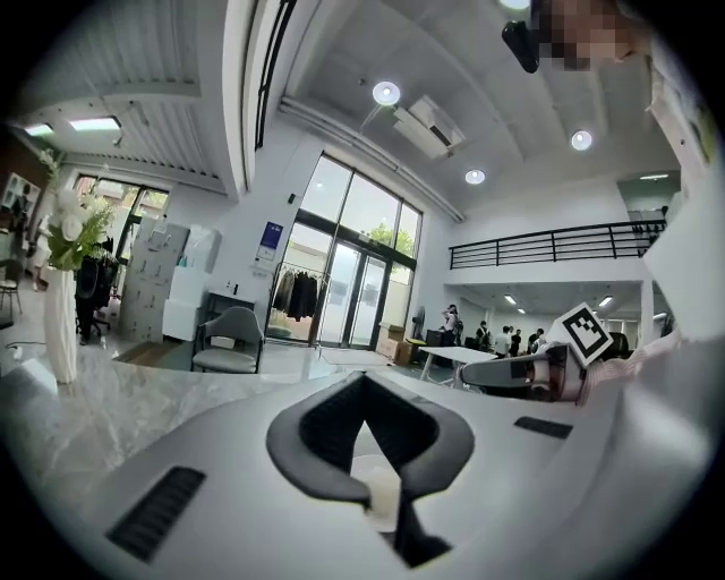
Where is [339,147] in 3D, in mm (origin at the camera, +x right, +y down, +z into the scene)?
(-571, -3471, 3454)

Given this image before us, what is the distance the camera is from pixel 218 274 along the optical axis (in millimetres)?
2368

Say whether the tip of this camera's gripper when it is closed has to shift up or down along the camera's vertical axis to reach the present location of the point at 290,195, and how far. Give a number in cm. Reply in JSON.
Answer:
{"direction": "up", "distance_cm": 192.5}

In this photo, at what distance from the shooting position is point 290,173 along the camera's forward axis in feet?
9.820

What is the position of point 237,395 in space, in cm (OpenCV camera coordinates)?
(-31.7, 26.9, 33.5)

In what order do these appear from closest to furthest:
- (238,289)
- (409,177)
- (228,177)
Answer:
(228,177) < (238,289) < (409,177)

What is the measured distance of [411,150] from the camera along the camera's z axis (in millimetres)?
4064

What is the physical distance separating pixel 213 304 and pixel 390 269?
13.051 feet

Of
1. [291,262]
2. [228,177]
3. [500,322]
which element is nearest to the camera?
[228,177]

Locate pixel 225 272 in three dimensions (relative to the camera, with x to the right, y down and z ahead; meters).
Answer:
(-2.306, -0.296, 2.438)

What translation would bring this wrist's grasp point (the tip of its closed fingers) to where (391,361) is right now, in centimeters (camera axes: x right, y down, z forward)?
(62.3, 153.7, 347.2)

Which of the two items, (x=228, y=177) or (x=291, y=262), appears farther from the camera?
(x=291, y=262)

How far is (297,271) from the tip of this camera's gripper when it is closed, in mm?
3217

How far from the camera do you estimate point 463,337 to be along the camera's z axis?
5699mm

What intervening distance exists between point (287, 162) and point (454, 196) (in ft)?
17.988

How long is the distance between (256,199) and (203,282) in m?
1.770

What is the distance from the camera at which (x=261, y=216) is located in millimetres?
2740

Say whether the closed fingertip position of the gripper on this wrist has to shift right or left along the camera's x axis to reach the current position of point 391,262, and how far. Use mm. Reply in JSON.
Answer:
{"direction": "right", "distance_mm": 764}

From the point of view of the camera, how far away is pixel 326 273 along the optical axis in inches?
142.07

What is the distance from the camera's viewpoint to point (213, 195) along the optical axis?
2260 mm

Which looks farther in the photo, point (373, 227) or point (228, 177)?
point (373, 227)

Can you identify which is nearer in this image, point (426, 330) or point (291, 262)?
point (291, 262)

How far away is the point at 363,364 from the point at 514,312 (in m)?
6.319

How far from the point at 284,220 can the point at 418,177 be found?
3.649 meters

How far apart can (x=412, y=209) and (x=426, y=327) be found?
368.3cm

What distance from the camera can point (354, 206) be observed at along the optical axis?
13.306ft

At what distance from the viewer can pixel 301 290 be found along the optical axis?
2826 millimetres
